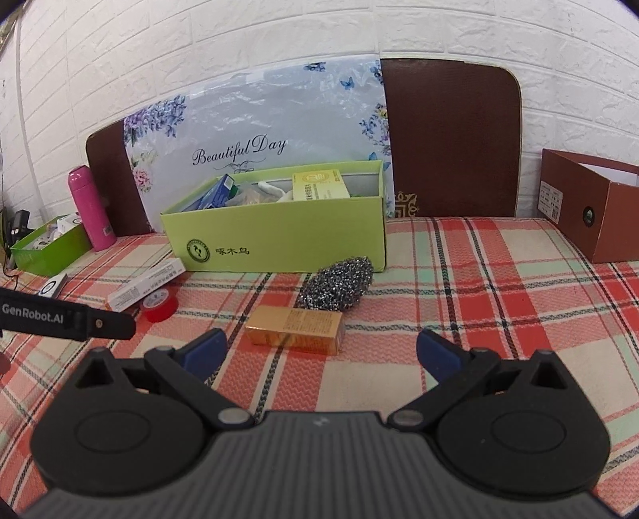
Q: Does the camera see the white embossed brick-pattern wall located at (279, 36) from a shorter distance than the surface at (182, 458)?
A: no
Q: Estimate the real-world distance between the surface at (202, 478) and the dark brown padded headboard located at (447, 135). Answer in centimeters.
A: Approximately 44.9 centimeters.
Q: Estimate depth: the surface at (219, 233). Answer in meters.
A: The depth is 0.335 meters.
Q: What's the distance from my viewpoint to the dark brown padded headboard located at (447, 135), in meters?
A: Its depth is about 0.375 meters.
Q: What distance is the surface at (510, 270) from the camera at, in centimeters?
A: Estimated at 28.7 centimeters.
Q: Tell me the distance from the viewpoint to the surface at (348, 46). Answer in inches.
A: Somewhere near 14.0 inches.
